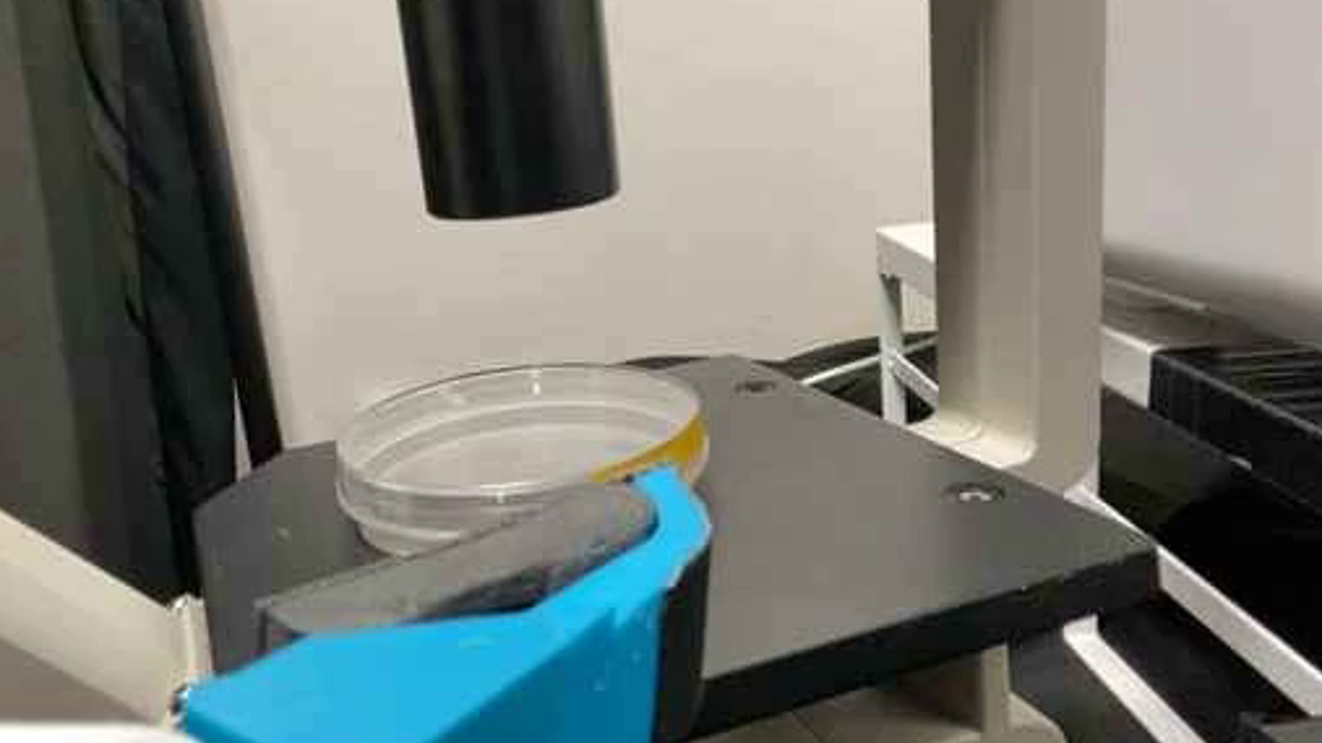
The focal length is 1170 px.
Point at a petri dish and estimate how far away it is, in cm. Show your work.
Position in the image: (460, 454)
Opposite edges: (336, 490), (698, 399)
Apparent span = sqrt((698 - 336)^2 + (490 - 399)^2) = 373 px
Real span: about 8.3 cm
Depth = focal length * real span / apparent span = 1170 * 8.3 / 373 = 26.0 cm
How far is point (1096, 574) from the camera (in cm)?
21.1
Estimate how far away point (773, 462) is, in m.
0.270
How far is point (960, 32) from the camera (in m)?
0.275
